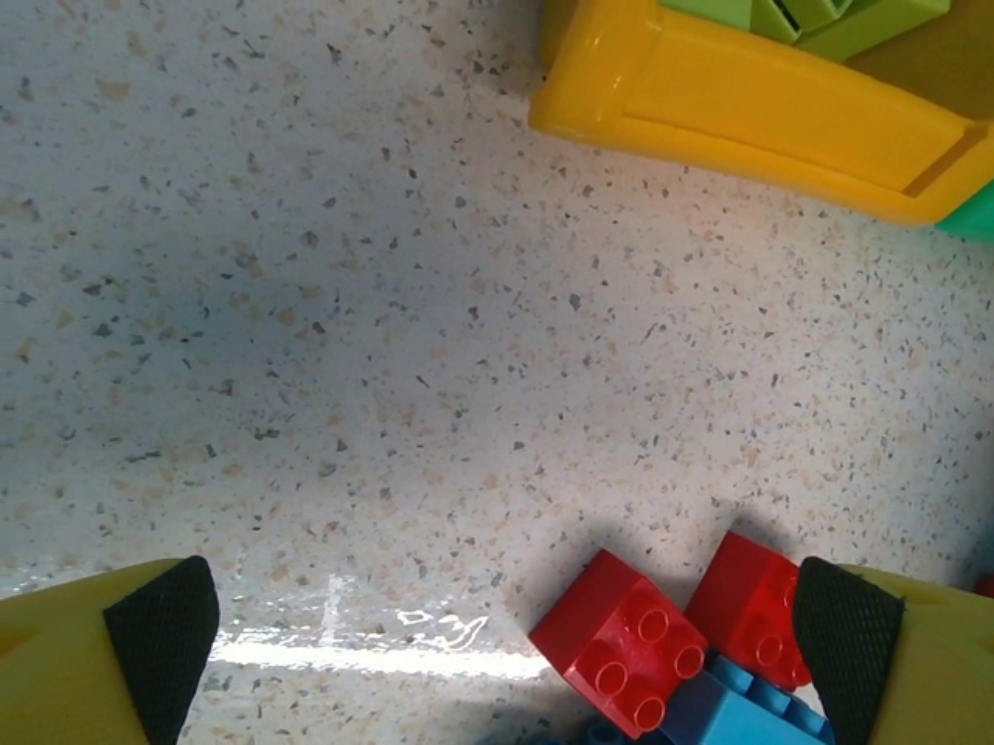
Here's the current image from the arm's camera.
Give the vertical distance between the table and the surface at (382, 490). Its height is 0.0 centimetres.
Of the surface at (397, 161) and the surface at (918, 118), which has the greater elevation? It's the surface at (918, 118).
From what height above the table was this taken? It's 14.0 centimetres up.
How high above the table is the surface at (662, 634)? It's 2.3 centimetres up.
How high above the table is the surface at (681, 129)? Its height is 3.4 centimetres.
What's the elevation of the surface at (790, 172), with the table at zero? It's 3.1 centimetres up.
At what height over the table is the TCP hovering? The tips are 5.7 centimetres up.
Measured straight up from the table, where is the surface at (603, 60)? It's 4.1 centimetres up.
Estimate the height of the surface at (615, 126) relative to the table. Its height is 3.3 centimetres.
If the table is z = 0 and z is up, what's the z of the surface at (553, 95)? It's 3.2 centimetres up.
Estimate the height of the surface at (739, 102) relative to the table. Its height is 3.9 centimetres.
